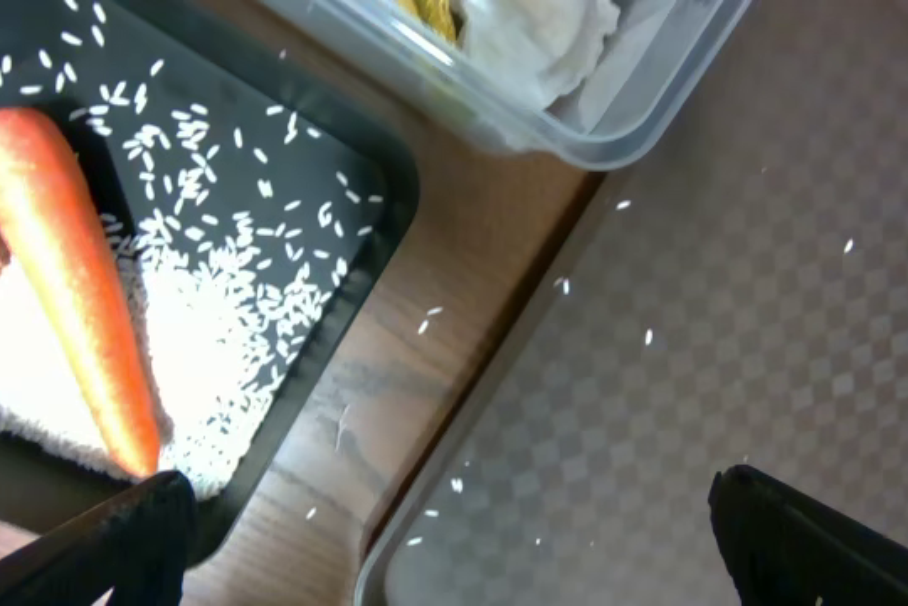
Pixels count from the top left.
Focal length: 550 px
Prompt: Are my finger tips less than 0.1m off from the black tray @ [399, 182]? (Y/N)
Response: N

